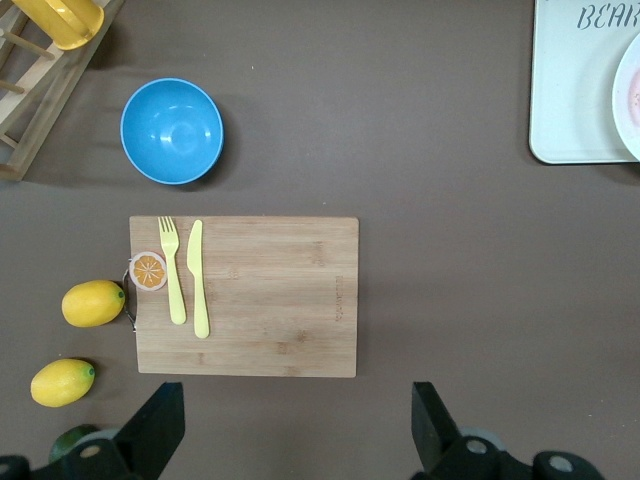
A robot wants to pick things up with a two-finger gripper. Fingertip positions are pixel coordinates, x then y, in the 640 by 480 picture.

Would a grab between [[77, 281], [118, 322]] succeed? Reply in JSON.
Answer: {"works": true}

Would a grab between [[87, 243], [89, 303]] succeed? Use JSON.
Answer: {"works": false, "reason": "finger_hits_object"}

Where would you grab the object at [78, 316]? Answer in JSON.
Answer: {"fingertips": [[84, 274], [110, 327]]}

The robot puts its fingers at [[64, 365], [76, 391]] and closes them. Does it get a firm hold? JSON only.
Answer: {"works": false, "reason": "too_narrow"}

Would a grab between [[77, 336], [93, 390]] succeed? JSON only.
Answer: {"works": false, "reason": "slips"}

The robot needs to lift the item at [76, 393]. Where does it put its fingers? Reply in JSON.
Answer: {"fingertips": [[48, 356], [84, 403]]}

